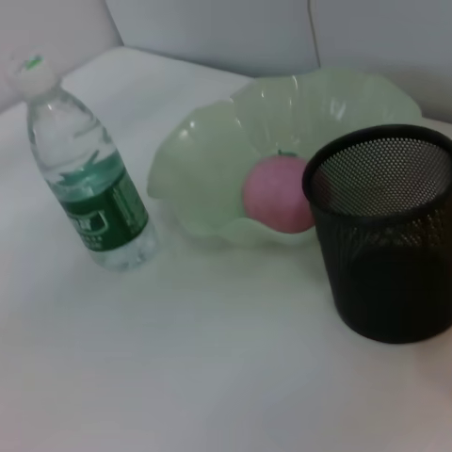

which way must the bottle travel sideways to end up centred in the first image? right
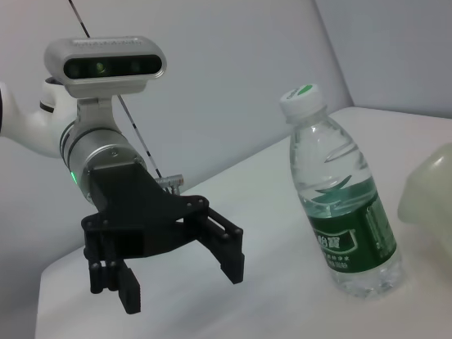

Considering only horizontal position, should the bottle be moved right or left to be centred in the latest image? left
